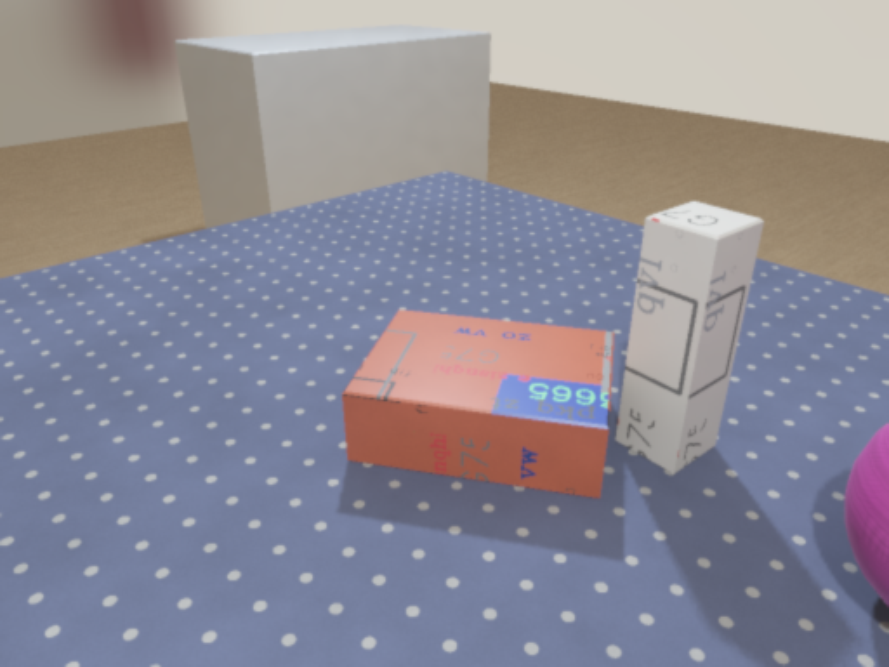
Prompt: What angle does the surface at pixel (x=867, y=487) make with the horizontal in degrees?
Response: 77

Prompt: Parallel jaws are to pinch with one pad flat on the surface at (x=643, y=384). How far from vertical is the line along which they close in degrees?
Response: 90

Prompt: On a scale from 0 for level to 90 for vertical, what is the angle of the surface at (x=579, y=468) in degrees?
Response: 90

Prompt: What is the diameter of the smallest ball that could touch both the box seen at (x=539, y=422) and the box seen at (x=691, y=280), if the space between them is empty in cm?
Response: 0.4

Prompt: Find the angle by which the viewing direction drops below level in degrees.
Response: 28

